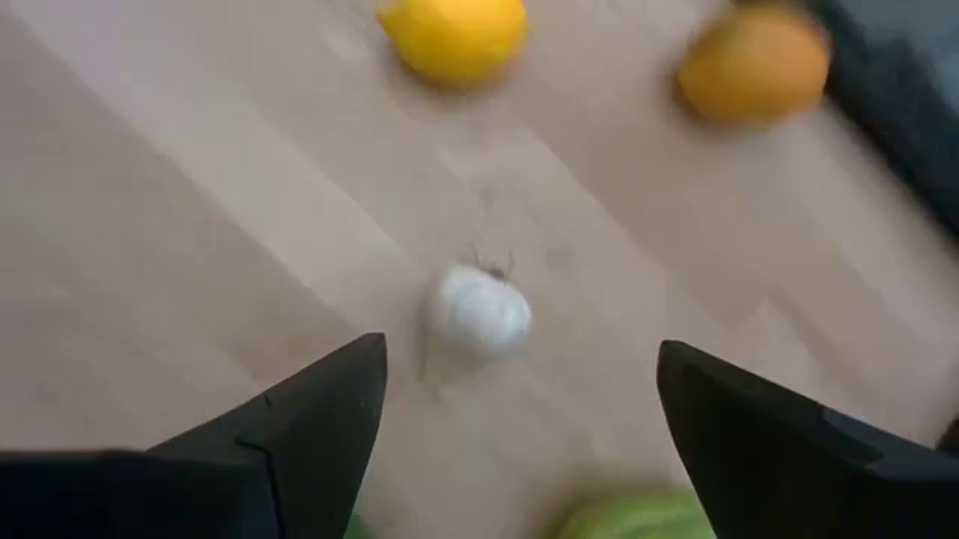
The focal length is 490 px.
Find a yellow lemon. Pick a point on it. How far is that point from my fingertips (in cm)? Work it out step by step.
Where the fingertips would meet: at (529, 354), depth ≈ 10.9 cm
Yellow lemon: at (457, 38), depth ≈ 21.7 cm
Ahead = object depth - fingertip depth = 21.7 - 10.9 = 10.8 cm
Right of the fingertips ≈ -2.2 cm
Down from the fingertips ≈ -12.3 cm
Straight-line distance = sqrt(ahead^2 + right^2 + down^2) = sqrt(10.8^2 + (-2.2)^2 + (-12.3)^2) = 16.5 cm
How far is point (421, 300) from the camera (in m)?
0.250
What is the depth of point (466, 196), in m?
0.258
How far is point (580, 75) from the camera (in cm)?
27.5
